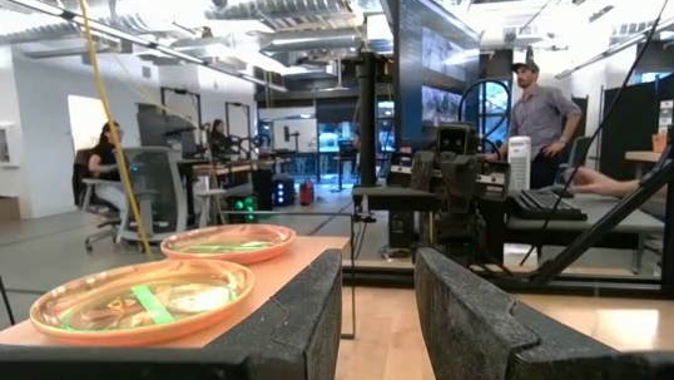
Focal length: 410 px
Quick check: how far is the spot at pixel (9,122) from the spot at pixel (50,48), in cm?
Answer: As the crow flies, the spot at pixel (9,122) to the spot at pixel (50,48) is 110.3 centimetres.
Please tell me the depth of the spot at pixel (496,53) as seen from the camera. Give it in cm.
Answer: The camera is separated from the spot at pixel (496,53) by 560.4 centimetres.
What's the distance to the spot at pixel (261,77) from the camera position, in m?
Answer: The z-distance from the camera to the spot at pixel (261,77) is 5.706 metres.
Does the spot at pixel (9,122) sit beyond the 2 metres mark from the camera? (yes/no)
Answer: yes
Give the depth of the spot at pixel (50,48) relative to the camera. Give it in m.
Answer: The camera sees the spot at pixel (50,48) at a depth of 5.430 metres.
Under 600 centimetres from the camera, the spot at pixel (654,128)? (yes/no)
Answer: yes
